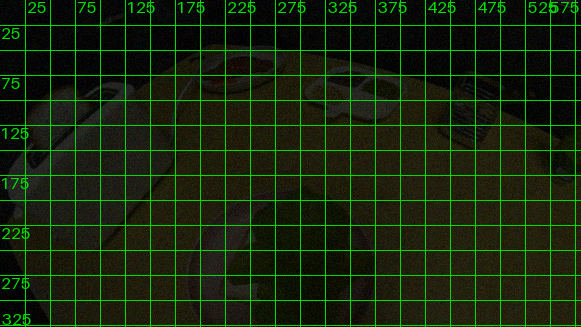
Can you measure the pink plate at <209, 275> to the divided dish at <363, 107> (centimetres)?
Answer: Around 37.7 cm.
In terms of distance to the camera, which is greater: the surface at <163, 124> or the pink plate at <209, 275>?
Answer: The surface at <163, 124>.
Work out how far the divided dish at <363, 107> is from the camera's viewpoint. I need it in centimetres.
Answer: Around 47.4 cm.
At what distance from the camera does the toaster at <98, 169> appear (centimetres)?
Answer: Around 30.9 cm.
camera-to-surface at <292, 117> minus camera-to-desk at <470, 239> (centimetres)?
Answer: Around 20.4 cm.
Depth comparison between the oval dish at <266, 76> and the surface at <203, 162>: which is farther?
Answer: The oval dish at <266, 76>.
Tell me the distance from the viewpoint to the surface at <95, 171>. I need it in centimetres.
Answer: Around 30.6 cm.
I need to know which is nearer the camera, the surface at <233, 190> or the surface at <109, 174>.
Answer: The surface at <109, 174>.
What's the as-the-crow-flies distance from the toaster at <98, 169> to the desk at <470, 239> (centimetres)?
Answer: Around 46.9 cm.
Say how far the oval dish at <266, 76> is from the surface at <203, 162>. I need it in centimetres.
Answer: Around 25.4 cm.
